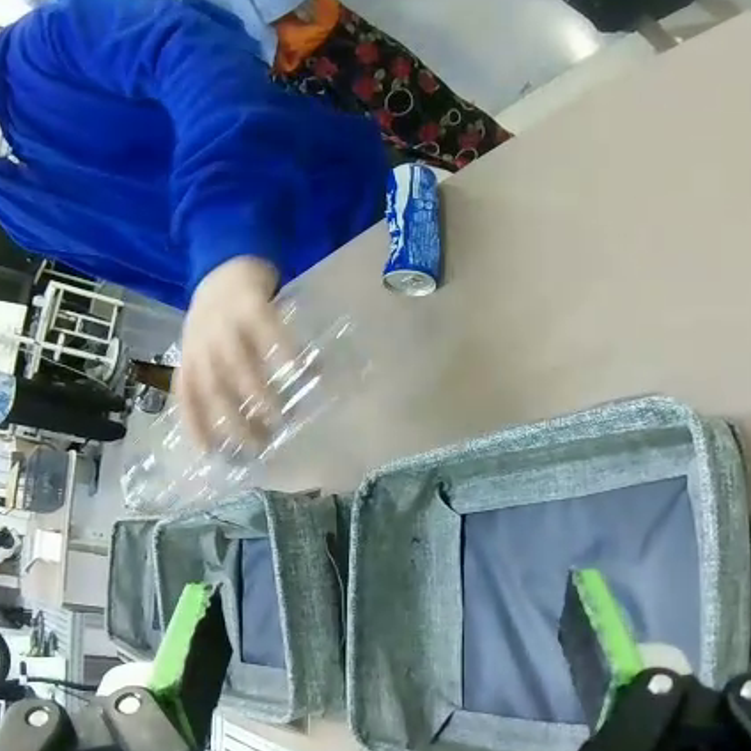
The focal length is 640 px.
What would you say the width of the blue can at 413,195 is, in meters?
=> 0.049 m
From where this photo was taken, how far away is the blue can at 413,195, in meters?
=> 0.593 m
